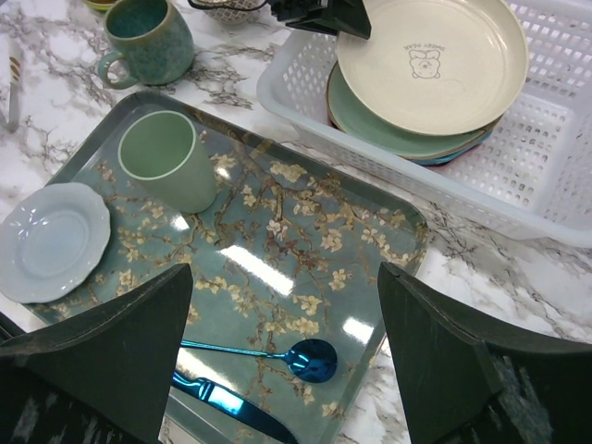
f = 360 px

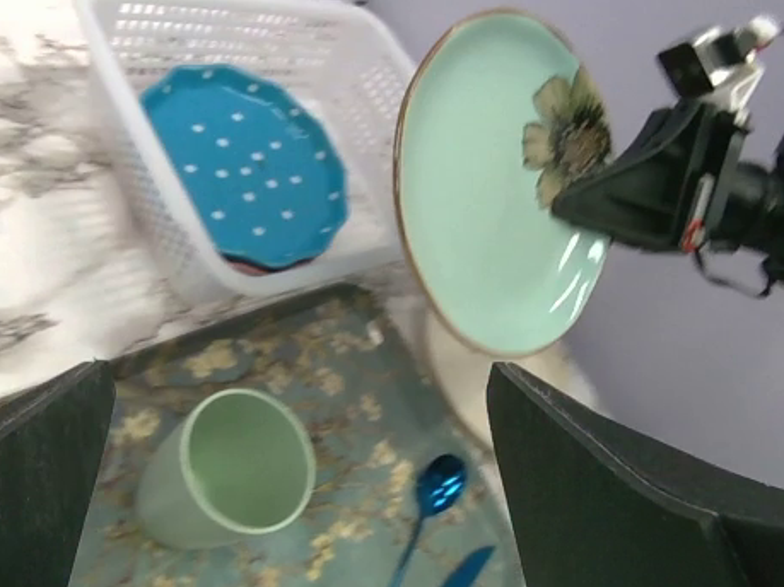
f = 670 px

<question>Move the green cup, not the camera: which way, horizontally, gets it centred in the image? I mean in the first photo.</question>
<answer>right</answer>
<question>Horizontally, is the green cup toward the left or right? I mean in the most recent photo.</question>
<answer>left</answer>
